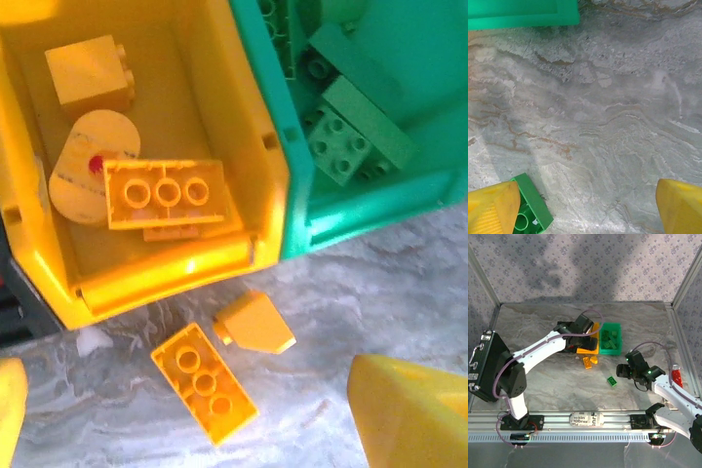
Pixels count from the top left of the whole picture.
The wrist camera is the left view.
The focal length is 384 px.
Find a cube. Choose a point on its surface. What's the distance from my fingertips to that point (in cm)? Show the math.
Where the fingertips would meet: at (185, 378), depth ≈ 9.3 cm
Cube: at (89, 75), depth ≈ 20.8 cm
Forward = object depth − fingertip depth = 20.8 − 9.3 = 11.5 cm
Right of the fingertips ≈ -5.1 cm
Down from the fingertips ≈ -12.2 cm
Total distance = √(forward² + right² + down²) = √(11.5² + (-5.1)² + (-12.2)²) = 17.5 cm
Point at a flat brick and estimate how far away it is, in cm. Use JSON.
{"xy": [166, 194], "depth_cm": 19.6}
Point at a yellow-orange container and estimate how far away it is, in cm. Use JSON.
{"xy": [156, 278], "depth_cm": 19.7}
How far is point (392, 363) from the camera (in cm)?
8.2
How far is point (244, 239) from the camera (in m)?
0.198
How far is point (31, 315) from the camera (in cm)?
18.2
